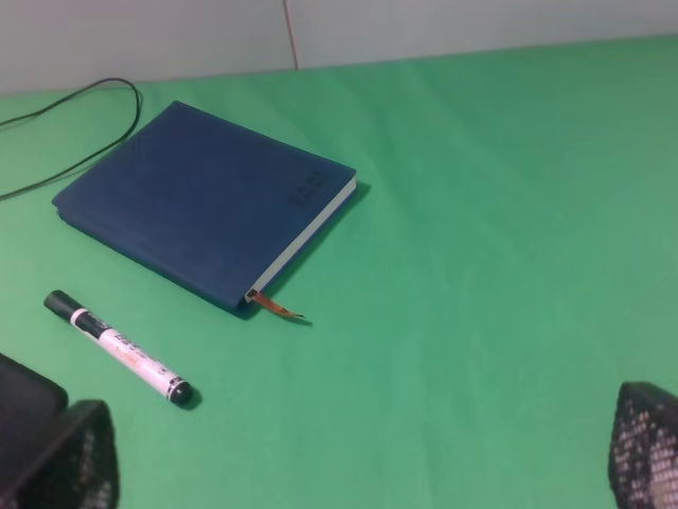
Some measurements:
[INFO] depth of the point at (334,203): 20 in
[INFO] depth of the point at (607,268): 18 in
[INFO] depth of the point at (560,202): 20 in
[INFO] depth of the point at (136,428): 16 in
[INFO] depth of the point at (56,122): 26 in
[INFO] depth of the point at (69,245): 21 in
